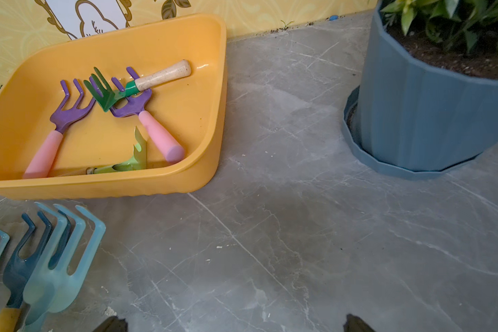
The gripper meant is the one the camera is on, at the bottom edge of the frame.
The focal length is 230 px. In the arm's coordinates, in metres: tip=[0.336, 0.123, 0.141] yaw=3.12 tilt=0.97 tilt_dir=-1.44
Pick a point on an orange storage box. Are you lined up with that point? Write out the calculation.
Orange storage box: at (10, 188)
Going straight down, the gripper lands at: (259, 329)
Error right in the picture ~ -0.279 m
Error up in the picture ~ 0.136 m
Picture right, in the arm's axes = (cos(yaw), sin(yaw)) = (cos(3.12), sin(3.12)) = (-1.000, 0.022)
Picture up, in the arm's axes = (-sin(yaw), cos(yaw)) = (-0.022, -1.000)
Move = error right * picture right + error up * picture up = -0.279 * (-1.000, 0.022) + 0.136 * (-0.022, -1.000) = (0.276, -0.142) m
Goal = tip + move = (0.336, 0.123) + (0.276, -0.142) = (0.612, -0.019) m
Distance to move = sqrt(0.276**2 + (-0.142)**2) = 0.310 m
Lined up (within 0.02 m)? 0.310 >= 0.02, so no
